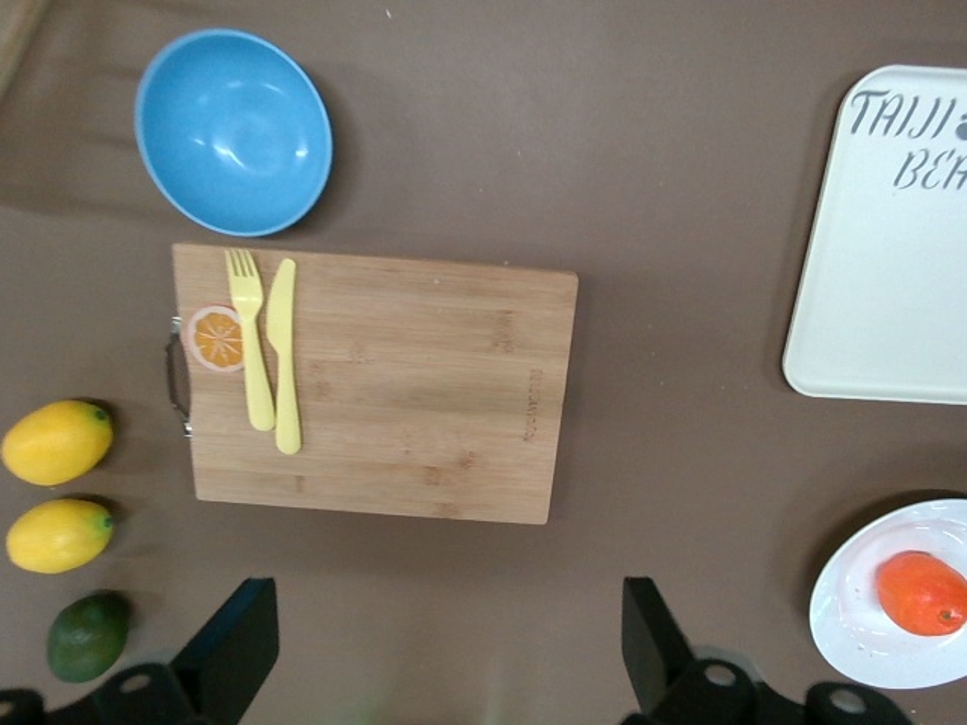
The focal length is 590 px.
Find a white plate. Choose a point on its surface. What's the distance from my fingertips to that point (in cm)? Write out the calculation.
Where the fingertips would meet: pixel (451, 590), depth: about 16.4 cm
White plate: pixel (878, 333), depth: about 50.4 cm
Forward = object depth - fingertip depth = 50.4 - 16.4 = 34.0 cm
Right of the fingertips: about 34.9 cm
Down from the fingertips: about -9.4 cm
Distance = sqrt(forward^2 + right^2 + down^2) = sqrt(34.0^2 + 34.9^2 + (-9.4)^2) = 49.6 cm
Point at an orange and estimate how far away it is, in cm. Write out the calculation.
Position in the image: (213, 340)
Edges: (214, 305), (214, 370)
Apparent span = 370 - 305 = 65 px
Real span: about 5.6 cm
Depth = focal length * real span / apparent span = 590 * 5.6 / 65 = 50.8 cm
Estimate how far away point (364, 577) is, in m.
0.583
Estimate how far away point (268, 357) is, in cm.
49.5
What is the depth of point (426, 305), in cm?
48.4
